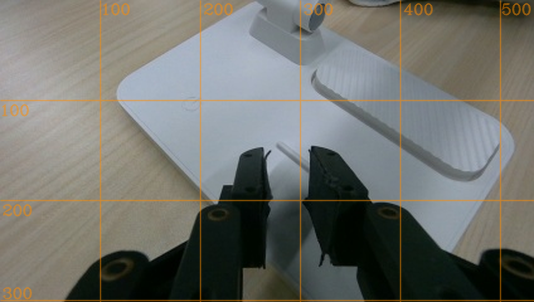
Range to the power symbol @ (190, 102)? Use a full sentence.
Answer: From the lens, the power symbol @ (190, 102) is about 13.9 cm away.
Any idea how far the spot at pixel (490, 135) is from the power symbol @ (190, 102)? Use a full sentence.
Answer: The spot at pixel (490, 135) and the power symbol @ (190, 102) are 14.1 cm apart.
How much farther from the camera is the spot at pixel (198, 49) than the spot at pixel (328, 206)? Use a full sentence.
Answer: Compared with the spot at pixel (328, 206), the spot at pixel (198, 49) is farther from the lens by 8.3 cm.
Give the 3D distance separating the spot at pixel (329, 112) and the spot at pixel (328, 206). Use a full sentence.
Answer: The estimated distance from the spot at pixel (328, 206) to the spot at pixel (329, 112) is 6.9 cm.
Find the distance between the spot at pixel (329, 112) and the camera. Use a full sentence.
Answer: Along the camera's viewing axis, the spot at pixel (329, 112) is 13.4 cm out.
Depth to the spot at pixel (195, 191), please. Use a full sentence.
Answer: From where the picture was taken, the spot at pixel (195, 191) is about 12.7 cm away.
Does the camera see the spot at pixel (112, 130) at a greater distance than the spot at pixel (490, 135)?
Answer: Yes
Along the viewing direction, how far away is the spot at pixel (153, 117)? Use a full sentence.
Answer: The z-distance from the camera to the spot at pixel (153, 117) is 13.5 cm.
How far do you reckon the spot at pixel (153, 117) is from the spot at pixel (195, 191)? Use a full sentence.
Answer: The actual distance between the spot at pixel (153, 117) and the spot at pixel (195, 191) is close to 4.3 cm.
